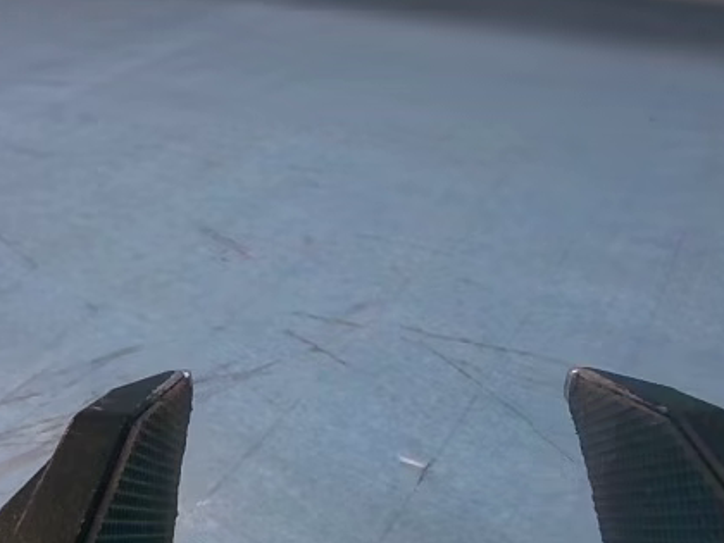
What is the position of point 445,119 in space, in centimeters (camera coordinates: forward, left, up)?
(34.2, -4.0, 7.3)

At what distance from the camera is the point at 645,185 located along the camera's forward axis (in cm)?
28.6

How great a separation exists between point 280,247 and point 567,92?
0.679 ft

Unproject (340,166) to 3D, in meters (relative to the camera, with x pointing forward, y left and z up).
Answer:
(0.295, 0.010, 0.044)

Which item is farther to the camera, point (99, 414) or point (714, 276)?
point (714, 276)

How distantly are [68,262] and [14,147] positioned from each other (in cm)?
11.2

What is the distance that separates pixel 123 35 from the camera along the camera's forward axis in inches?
18.36

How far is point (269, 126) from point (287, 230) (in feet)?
0.319

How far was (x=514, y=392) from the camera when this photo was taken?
0.188m

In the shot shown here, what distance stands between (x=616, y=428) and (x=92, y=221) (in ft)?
0.704

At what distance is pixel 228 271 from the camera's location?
0.749ft

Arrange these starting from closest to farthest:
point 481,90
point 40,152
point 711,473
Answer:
point 711,473 < point 40,152 < point 481,90

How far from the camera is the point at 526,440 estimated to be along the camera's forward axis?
0.569ft

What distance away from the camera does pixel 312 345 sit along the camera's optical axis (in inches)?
7.87

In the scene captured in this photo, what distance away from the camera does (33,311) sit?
20.8 cm

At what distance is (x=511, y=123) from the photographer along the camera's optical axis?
13.30 inches

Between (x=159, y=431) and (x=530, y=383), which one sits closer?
(x=159, y=431)

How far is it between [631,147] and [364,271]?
155mm

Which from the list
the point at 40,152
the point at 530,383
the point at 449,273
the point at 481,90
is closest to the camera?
the point at 530,383

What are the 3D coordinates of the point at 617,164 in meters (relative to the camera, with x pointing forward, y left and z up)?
(0.302, -0.108, 0.045)

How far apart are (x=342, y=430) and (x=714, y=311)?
12.5 centimetres

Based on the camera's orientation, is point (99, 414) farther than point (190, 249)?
No

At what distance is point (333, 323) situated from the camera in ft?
0.684
